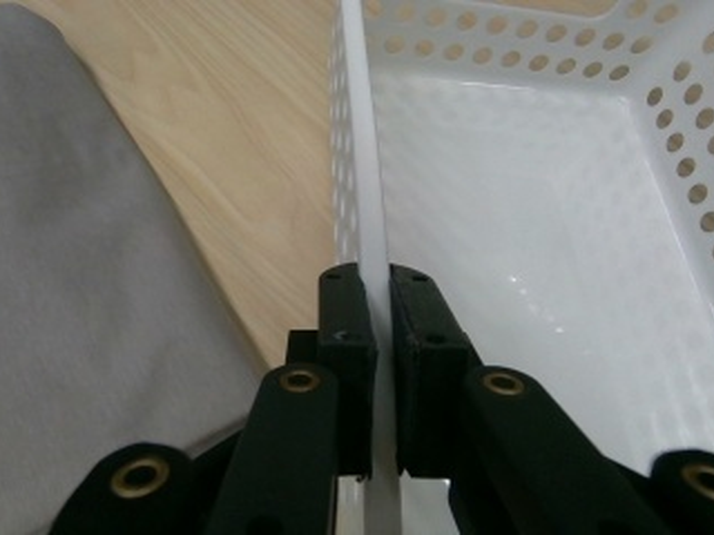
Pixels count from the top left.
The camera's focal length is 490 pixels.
Q1. Camera distance of point [304, 237]?
A1. 0.210 m.

Q2. How far from the camera would you say point [469, 154] is?
A2. 0.215 m.

Q3. Report the depth value at point [556, 23].
A3. 0.220 m.

Q4. What depth does the camera see point [679, 391] at?
A4. 0.186 m.

Q5. Estimate how far point [304, 237] lies from point [556, 23] in the physical scene.
A5. 0.146 m.

Q6. What depth would a depth sensor at the camera report for point [248, 337]?
A6. 0.189 m.

Q7. From the camera's viewpoint, is point [396, 402] closer in than point [70, 335]? (yes/no)
A7. Yes.

